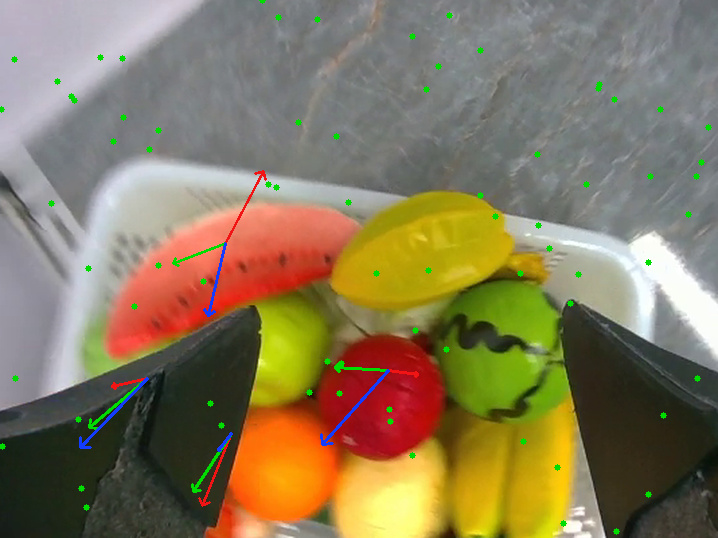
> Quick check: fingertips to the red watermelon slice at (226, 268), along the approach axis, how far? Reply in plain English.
Along the tool axis, the red watermelon slice at (226, 268) sits beyond the tool tip by 9.9cm.
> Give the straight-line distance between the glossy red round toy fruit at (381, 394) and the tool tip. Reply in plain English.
The glossy red round toy fruit at (381, 394) is located 12.9cm from the end effector's fingertips.
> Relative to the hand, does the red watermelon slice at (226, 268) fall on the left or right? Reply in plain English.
To reach the red watermelon slice at (226, 268), the hand has to go left.
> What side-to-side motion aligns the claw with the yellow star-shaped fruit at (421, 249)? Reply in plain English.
The horizontal offset in the image from the tool tip to the yellow star-shaped fruit at (421, 249) is 0.5cm to the right.
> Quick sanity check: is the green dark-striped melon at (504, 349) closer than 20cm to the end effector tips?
Yep
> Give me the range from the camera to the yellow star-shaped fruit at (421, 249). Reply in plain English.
The yellow star-shaped fruit at (421, 249) lies at roughly 26.2cm from the camera.
